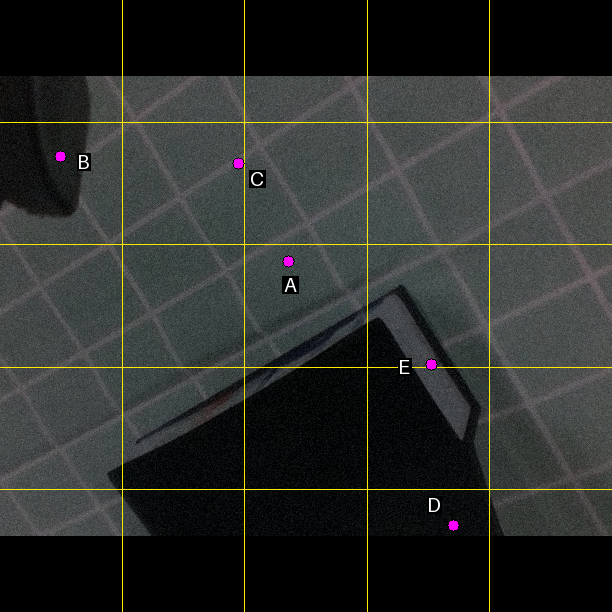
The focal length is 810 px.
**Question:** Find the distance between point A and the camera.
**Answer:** 14.2 inches.

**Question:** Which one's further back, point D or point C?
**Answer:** Point C.

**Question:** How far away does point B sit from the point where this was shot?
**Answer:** 4.1 inches.

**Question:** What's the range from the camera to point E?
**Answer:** 13.1 inches.

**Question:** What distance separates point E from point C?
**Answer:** 4.7 inches.

